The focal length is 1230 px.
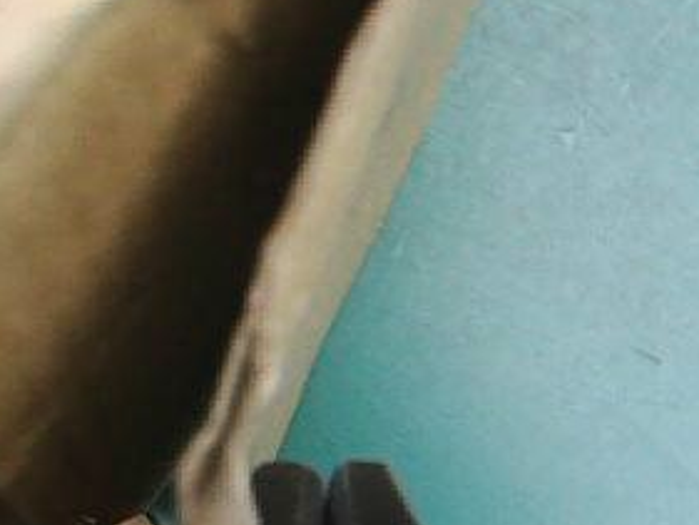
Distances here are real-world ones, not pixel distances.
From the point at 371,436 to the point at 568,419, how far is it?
4.1 cm

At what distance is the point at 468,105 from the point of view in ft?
0.860

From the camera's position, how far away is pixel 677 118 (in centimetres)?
26.2

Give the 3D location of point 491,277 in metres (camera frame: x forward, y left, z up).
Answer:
(0.259, -0.030, -0.003)

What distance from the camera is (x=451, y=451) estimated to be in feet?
0.842

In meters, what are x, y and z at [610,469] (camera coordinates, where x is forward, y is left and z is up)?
(0.257, -0.054, -0.042)

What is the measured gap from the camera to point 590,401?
10.14 inches

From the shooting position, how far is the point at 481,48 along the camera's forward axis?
0.263 meters

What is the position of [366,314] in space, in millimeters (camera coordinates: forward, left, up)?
(260, -4, -11)

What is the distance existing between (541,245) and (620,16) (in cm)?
5.2

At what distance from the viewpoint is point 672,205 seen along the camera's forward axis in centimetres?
26.1

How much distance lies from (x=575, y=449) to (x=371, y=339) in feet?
0.156

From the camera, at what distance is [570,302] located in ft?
0.850

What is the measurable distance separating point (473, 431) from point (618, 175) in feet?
0.203

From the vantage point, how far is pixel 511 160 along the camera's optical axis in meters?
0.261

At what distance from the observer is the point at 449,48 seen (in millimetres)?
264
